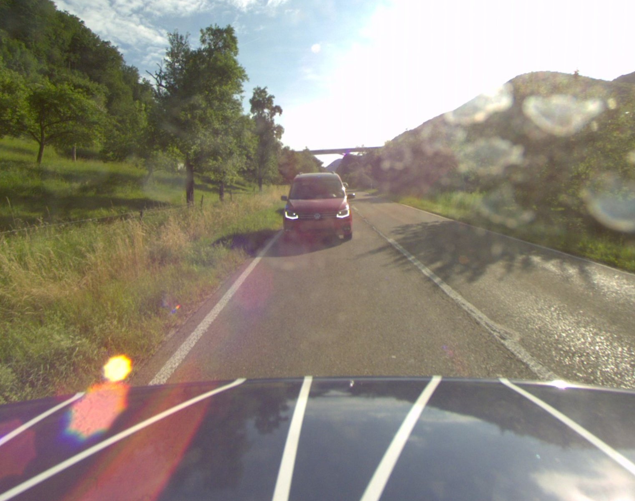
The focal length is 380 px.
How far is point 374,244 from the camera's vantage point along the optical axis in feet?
32.3

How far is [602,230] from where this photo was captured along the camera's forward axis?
777 inches

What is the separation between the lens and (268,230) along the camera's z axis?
12.4m

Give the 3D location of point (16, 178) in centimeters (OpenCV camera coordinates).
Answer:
(-1285, -306, 1561)

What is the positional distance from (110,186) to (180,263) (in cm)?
1546

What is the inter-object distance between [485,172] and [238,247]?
10741 millimetres

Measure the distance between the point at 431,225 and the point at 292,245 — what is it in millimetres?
5791

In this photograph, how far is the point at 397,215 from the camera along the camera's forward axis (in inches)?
655

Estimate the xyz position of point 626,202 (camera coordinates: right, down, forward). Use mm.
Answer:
(13788, -2198, 17214)

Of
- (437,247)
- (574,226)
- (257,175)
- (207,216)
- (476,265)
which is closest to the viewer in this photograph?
(476,265)

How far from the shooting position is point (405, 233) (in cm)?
1142

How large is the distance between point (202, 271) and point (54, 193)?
41.5 feet

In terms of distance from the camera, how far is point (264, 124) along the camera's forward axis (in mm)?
32837

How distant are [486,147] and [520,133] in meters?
1.96

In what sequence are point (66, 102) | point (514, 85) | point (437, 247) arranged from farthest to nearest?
point (66, 102) → point (514, 85) → point (437, 247)

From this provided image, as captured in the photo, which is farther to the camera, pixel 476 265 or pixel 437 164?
pixel 437 164

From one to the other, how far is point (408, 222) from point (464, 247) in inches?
209

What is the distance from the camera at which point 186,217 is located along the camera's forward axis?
1380cm

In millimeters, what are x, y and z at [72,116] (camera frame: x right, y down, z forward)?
(-14132, -7643, 20550)

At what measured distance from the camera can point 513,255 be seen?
26.9 ft

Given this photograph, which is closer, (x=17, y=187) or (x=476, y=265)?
(x=476, y=265)

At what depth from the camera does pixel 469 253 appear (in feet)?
27.2

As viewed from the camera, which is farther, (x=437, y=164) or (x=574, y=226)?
(x=437, y=164)
